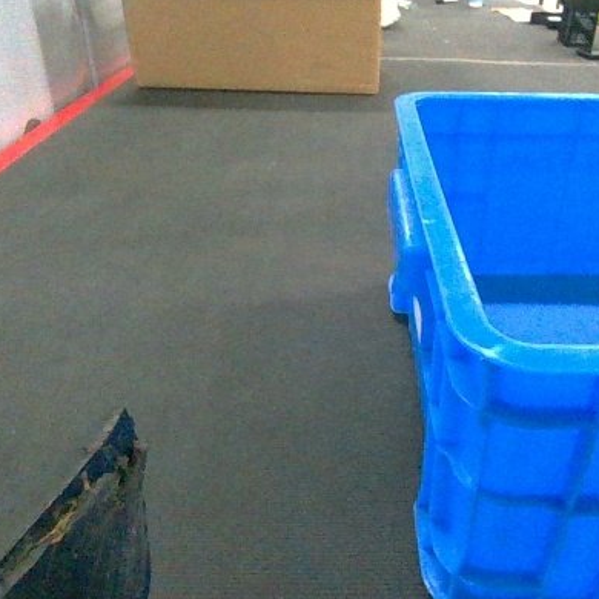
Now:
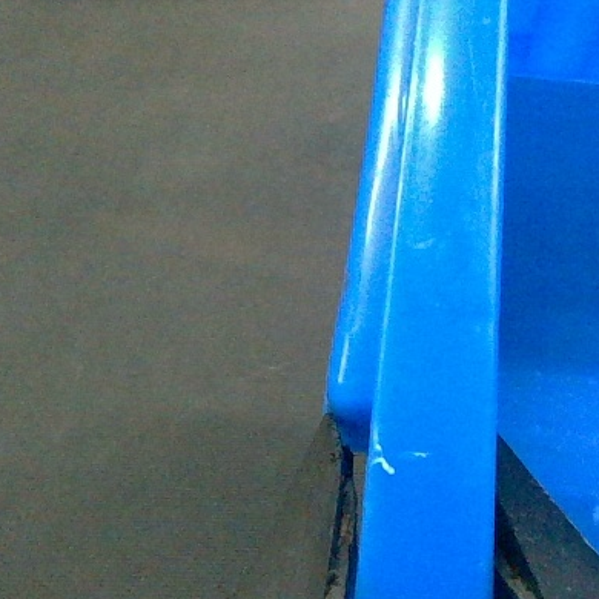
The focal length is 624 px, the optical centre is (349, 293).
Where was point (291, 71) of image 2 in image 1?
[360, 156]
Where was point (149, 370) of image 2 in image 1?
[279, 334]
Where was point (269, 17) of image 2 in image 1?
[334, 124]
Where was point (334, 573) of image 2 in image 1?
on the gripper
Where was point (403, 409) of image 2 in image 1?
moved
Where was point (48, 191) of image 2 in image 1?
[164, 223]
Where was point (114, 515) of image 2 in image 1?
[266, 429]
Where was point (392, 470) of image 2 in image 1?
moved
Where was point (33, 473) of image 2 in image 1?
[184, 400]
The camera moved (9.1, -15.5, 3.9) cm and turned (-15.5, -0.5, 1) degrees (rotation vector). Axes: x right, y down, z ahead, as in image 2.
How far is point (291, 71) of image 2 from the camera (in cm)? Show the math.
Match in image 1: (360, 156)
Lens distortion: small
Without the rotation = (360, 156) rotated by (15.5, 0.5, -1) degrees = (363, -37)
Disparity in y = -37 - 71 = -108 px
Pixels from centre = -37 - 293 = -330 px
Depth = (focal length * move down - pixels from centre * move ahead) / disparity = (624 * (-15.5) - (-330) * 3.9) / (-108) = (-9672 - (-1287)) / (-108) = -8385 / (-108) = 77.6 cm
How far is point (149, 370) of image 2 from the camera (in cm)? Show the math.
Match in image 1: (279, 334)
Lens distortion: small
Without the rotation = (279, 334) rotated by (15.5, 0.5, -1) degrees = (283, 165)
Disparity in y = 165 - 370 = -205 px
Pixels from centre = 165 - 293 = -128 px
Depth = (focal length * move down - pixels from centre * move ahead) / disparity = (624 * (-15.5) - (-128) * 3.9) / (-205) = (-9672 - (-499.2)) / (-205) = -9172.8 / (-205) = 44.7 cm
